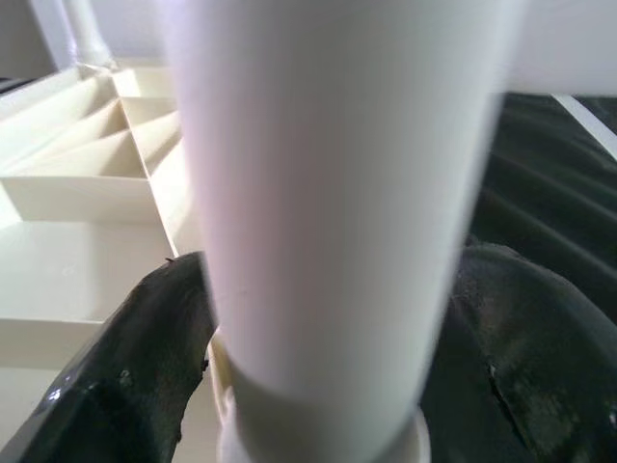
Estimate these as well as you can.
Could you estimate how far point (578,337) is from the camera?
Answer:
Point (578,337) lies at roughly 61 millimeters from the camera.
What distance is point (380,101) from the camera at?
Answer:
The z-distance from the camera to point (380,101) is 61 millimeters.
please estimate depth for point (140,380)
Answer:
Point (140,380) sits 61 millimeters from the camera.
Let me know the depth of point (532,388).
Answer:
The camera sees point (532,388) at a depth of 66 millimeters.
